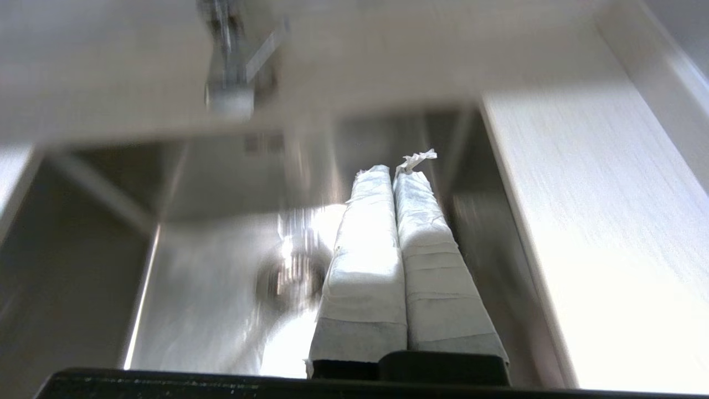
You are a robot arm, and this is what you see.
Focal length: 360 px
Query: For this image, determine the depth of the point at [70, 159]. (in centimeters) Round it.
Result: 43 cm
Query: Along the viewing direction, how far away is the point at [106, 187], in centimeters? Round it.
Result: 47 cm
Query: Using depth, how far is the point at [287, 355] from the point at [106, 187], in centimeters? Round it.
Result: 33 cm
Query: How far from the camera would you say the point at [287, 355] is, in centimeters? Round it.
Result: 47 cm
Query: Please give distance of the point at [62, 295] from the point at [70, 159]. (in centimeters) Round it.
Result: 16 cm
